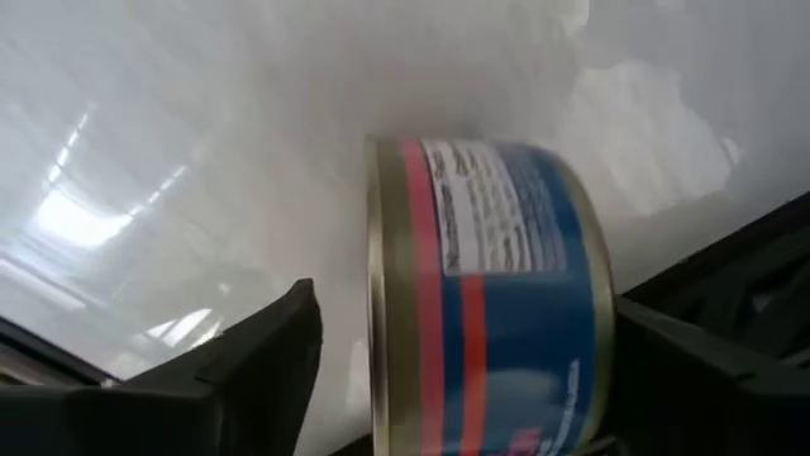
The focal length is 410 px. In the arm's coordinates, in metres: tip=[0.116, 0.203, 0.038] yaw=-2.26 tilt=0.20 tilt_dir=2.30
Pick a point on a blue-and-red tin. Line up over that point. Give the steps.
Blue-and-red tin: pixel (508, 291)
Spot straight below the gripper: (449, 299)
Gap right in the image ≈ 0.008 m
Gap up in the image ≈ 0.023 m
Image right, in the arm's axes = (cos(yaw), sin(yaw)) = (cos(-2.26), sin(-2.26)) = (-0.636, -0.772)
Image up, in the arm's axes = (-sin(yaw), cos(yaw)) = (0.772, -0.636)
Move = gap right × image right + gap up × image up = 0.008 × (-0.636, -0.772) + 0.023 × (0.772, -0.636) = (0.013, -0.021) m
Target = tip + move = (0.116, 0.203) + (0.013, -0.021) = (0.129, 0.182) m
Length of the move = √(0.013² + (-0.021)²) = 0.025 m
Lined up before the move (within 0.02 m)? 0.025 ≥ 0.02, so no
